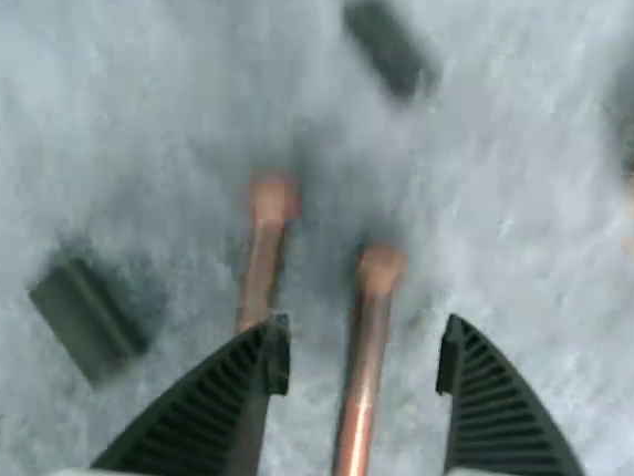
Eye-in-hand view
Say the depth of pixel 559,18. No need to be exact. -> about 17 centimetres
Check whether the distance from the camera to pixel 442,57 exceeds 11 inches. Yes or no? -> no
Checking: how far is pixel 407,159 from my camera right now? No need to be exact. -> about 16 centimetres
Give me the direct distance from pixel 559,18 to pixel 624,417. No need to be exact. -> about 14 centimetres
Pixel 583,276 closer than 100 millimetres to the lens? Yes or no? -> no
